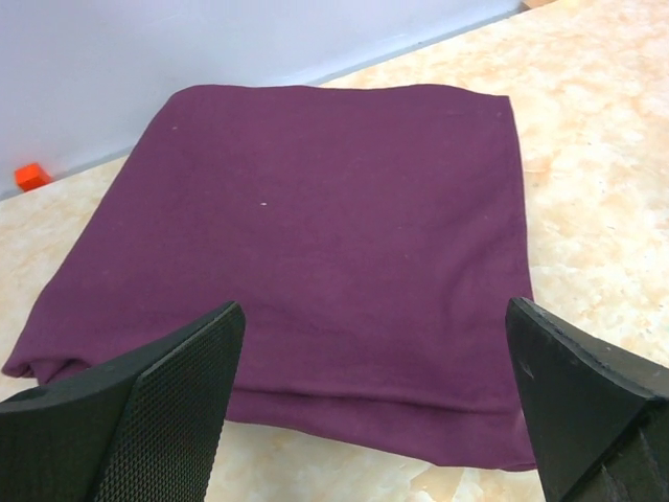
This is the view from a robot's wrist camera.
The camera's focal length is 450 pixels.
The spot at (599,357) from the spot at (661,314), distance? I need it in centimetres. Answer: My estimate is 35 cm.
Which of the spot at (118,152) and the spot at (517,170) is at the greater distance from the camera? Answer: The spot at (118,152) is further.
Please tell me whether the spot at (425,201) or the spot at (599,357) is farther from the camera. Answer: The farther one is the spot at (425,201).
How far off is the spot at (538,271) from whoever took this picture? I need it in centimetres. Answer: 39 cm.
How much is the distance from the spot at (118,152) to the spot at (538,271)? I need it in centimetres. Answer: I'd say 51 cm.
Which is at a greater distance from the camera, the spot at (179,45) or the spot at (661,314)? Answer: Looks like the spot at (179,45).
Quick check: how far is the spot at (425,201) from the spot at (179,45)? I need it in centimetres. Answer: Just about 34 cm.
